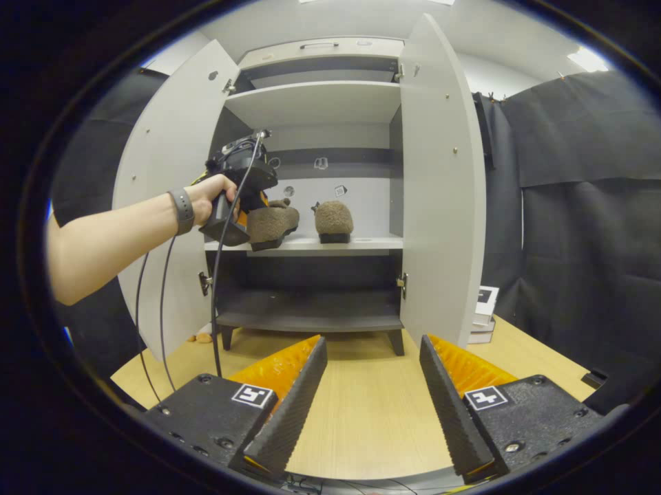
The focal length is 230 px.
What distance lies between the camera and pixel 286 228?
1.396ft

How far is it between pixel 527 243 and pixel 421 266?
0.999 metres

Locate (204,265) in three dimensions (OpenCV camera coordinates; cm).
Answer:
(-29.8, 4.3, 45.8)

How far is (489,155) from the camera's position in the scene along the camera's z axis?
2.711 ft

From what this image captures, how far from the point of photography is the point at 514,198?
822 millimetres

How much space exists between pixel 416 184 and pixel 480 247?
20.4 centimetres

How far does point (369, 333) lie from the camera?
0.547m

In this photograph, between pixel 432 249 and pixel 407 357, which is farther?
pixel 407 357

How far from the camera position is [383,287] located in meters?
0.625

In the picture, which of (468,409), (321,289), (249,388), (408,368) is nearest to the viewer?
(468,409)

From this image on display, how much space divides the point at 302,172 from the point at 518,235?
3.606ft

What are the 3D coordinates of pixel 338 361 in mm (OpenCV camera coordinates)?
(6, 285, 433)

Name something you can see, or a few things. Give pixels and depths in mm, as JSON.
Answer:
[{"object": "held shoe", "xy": [272, 223], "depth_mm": 386}, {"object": "wooden table", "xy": [366, 412], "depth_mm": 265}]

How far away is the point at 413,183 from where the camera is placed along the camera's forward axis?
1.184 ft

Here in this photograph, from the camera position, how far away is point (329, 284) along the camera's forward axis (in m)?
0.670

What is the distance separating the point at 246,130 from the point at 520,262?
4.752 feet

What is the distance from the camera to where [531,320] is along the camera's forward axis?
0.772 meters

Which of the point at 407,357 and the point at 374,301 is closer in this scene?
the point at 407,357
